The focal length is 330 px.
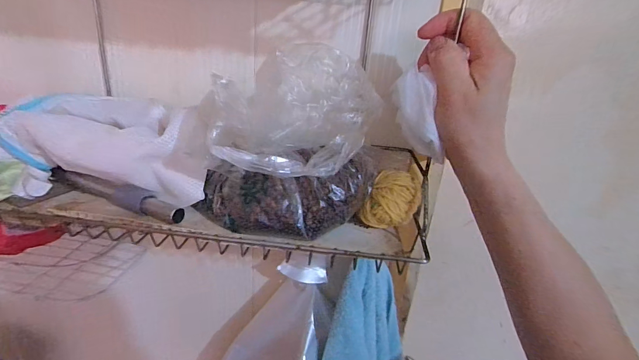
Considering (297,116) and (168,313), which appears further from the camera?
(168,313)

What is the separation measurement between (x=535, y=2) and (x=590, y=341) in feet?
1.349

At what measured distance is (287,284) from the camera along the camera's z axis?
430 mm

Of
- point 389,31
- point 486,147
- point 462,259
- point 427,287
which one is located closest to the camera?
point 486,147

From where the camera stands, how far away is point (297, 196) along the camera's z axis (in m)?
0.268

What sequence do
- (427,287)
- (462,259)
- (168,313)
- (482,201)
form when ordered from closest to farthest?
(482,201) < (168,313) < (462,259) < (427,287)

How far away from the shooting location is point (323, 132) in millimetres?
289

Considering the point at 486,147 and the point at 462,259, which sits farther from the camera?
the point at 462,259

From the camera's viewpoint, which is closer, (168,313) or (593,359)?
(593,359)

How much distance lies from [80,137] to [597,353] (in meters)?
0.485

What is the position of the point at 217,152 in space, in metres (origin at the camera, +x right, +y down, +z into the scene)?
(-0.072, -0.019, 0.233)

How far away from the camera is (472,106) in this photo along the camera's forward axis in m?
0.251

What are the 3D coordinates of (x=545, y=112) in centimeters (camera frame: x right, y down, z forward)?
(39.9, -11.9, 58.1)

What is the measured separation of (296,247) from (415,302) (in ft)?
1.825

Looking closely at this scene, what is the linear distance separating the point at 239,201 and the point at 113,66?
242 mm

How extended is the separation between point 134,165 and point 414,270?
42.3 centimetres

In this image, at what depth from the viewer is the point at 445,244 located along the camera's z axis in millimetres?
623

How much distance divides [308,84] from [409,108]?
87 millimetres

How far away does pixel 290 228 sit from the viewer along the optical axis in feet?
0.880

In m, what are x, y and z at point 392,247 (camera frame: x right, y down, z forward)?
(0.063, 0.059, 0.282)

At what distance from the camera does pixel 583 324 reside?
0.936ft

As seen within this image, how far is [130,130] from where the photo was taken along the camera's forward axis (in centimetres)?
28.2

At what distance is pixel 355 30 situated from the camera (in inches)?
13.36
